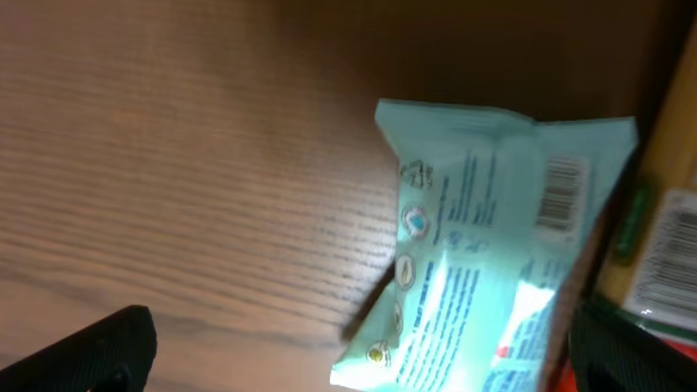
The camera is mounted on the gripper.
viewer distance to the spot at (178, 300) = 19.6 cm
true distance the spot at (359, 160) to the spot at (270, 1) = 7.4 cm
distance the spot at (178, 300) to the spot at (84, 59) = 12.4 cm
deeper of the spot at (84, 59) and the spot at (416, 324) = the spot at (84, 59)
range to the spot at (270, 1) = 15.5 cm
